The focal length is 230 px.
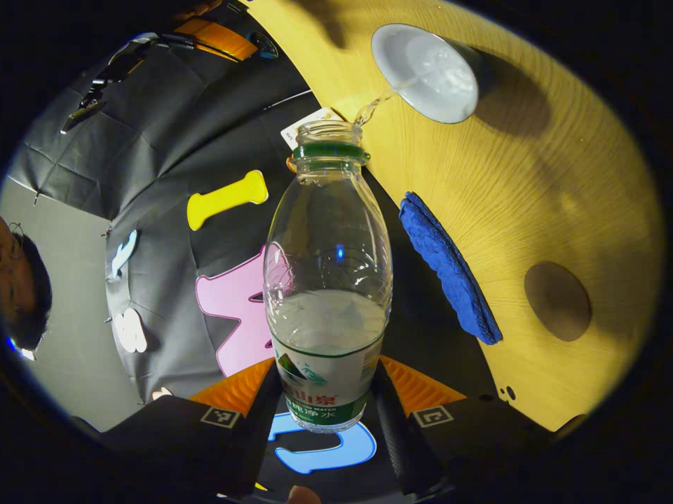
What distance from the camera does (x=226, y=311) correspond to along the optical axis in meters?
0.510

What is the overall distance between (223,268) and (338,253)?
569mm

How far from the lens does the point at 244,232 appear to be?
58.9 centimetres

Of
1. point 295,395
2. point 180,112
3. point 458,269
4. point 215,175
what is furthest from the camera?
point 215,175

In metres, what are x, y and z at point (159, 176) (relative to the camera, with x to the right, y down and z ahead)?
(-0.694, -0.347, 0.640)

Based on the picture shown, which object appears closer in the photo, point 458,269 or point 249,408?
point 249,408

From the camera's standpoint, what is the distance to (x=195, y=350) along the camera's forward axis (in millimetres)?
496

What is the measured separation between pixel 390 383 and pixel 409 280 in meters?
0.404

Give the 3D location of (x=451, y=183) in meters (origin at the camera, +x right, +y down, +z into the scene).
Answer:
(0.107, -0.073, 0.184)

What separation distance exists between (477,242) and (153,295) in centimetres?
87.4

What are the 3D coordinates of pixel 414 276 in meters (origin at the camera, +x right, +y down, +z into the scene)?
(0.173, 0.060, 0.479)

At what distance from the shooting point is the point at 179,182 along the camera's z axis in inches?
28.09

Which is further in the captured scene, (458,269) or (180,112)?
(180,112)

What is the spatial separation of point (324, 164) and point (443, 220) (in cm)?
23.4

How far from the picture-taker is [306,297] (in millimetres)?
86

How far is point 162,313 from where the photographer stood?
0.551m

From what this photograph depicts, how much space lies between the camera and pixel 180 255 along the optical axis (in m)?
0.600

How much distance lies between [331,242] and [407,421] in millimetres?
88

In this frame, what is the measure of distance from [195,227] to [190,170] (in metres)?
0.327

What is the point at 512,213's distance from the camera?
0.114 metres

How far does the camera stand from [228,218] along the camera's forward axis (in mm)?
613

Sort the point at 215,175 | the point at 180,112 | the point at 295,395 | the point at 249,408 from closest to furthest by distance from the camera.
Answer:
1. the point at 249,408
2. the point at 295,395
3. the point at 180,112
4. the point at 215,175

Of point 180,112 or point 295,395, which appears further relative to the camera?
point 180,112
